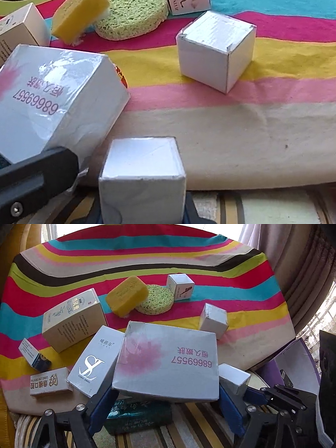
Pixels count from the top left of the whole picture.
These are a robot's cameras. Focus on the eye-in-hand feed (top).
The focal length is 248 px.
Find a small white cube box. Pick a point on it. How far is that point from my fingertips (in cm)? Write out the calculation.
Where the fingertips would meet: at (147, 202), depth ≈ 12.9 cm
Small white cube box: at (143, 194), depth ≈ 9.1 cm
Forward = object depth - fingertip depth = 9.1 - 12.9 = -3.8 cm
Right of the fingertips ≈ -0.2 cm
Down from the fingertips ≈ -1.4 cm
Total distance = sqrt(forward^2 + right^2 + down^2) = sqrt((-3.8)^2 + (-0.2)^2 + (-1.4)^2) = 4.1 cm
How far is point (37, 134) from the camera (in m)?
0.10
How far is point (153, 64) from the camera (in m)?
0.19
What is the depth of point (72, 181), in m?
0.10
